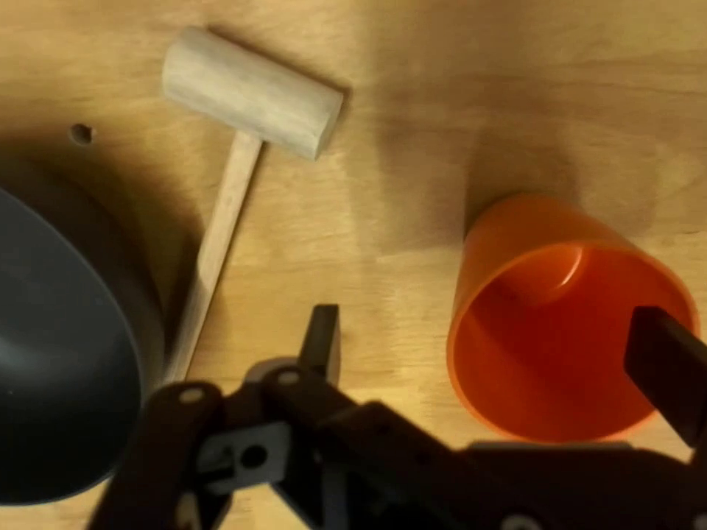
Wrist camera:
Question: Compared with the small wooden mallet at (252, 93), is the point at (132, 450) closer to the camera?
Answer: Yes

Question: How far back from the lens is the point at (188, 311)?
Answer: ~27.6 centimeters

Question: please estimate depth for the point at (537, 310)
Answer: ~24.5 centimeters

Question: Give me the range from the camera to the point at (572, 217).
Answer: ~18.5 centimeters

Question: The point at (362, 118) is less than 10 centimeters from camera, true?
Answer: No

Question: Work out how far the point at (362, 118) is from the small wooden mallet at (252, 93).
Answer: ~4.9 centimeters

